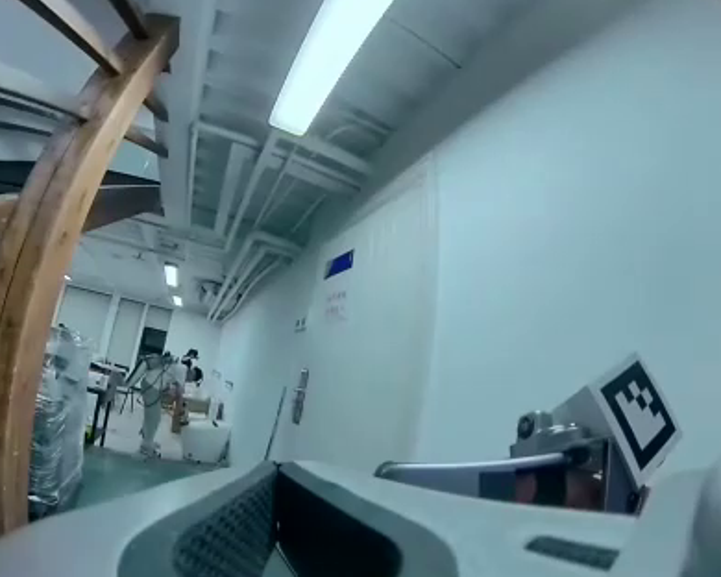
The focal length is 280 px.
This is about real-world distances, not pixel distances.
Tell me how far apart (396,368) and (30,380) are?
1203mm

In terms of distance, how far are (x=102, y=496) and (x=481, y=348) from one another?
7.549 feet

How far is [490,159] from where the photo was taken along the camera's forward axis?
100.5 cm

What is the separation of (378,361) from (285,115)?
3.955 ft

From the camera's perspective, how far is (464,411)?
79.8 cm

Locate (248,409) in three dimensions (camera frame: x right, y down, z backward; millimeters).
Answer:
(-1140, 1282, -2590)

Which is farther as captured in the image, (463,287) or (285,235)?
(285,235)

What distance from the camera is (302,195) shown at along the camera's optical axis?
2.145 meters

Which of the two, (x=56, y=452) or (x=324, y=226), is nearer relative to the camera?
(x=56, y=452)

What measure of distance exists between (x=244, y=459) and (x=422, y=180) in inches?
108.12

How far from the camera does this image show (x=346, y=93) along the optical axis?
143.4cm

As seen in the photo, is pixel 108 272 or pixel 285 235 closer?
pixel 285 235

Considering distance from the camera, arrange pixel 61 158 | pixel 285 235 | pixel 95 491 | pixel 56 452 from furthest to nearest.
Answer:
pixel 285 235
pixel 95 491
pixel 56 452
pixel 61 158

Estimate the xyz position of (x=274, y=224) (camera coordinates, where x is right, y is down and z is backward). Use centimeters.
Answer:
(-78.1, -61.8, -253.8)

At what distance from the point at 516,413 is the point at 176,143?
2.092 metres

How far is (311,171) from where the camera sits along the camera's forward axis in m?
1.723

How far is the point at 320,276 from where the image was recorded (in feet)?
6.163

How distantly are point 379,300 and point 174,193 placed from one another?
1.868 m

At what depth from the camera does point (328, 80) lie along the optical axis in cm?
105.9

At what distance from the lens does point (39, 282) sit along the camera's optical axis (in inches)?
15.55

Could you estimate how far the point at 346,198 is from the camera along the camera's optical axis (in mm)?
1984

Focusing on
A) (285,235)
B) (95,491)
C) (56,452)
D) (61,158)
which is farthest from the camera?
(285,235)

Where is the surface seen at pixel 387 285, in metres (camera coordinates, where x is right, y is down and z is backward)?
(0.120, -0.013, -1.291)
